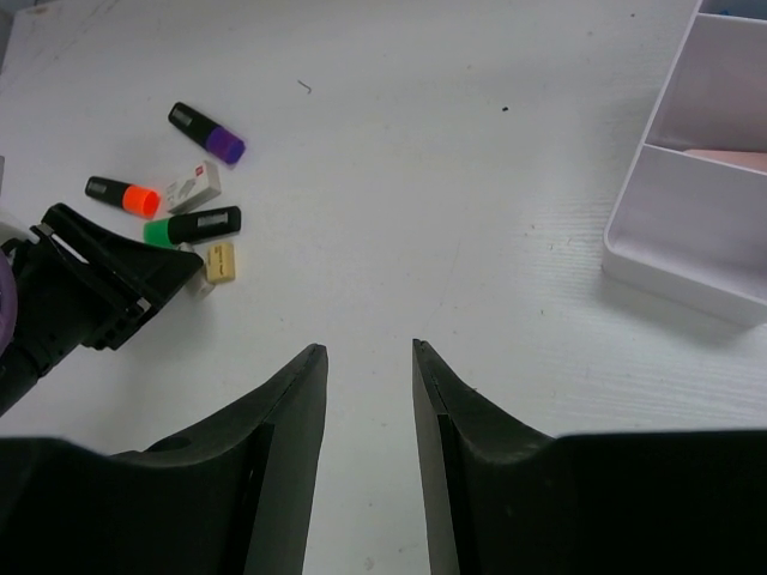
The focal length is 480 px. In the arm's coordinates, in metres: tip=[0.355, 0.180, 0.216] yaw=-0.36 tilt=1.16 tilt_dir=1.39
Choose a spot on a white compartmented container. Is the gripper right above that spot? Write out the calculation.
White compartmented container: pixel (686, 234)
Going straight down, the gripper lands at: (490, 382)
Offset right in the picture ≈ 0.124 m
Offset up in the picture ≈ 0.081 m
Picture right, in the arm's axes = (cos(yaw), sin(yaw)) = (cos(-0.36), sin(-0.36)) = (0.936, -0.352)
Picture up, in the arm's axes = (-sin(yaw), cos(yaw)) = (0.352, 0.936)
Move = offset right × picture right + offset up × picture up = 0.124 × (0.936, -0.352) + 0.081 × (0.352, 0.936) = (0.145, 0.032) m
Goal = tip + move = (0.355, 0.180) + (0.145, 0.032) = (0.500, 0.212) m
Length of the move = √(0.145² + 0.032²) = 0.148 m
Lined up (within 0.02 m)? 0.148 ≥ 0.02, so no
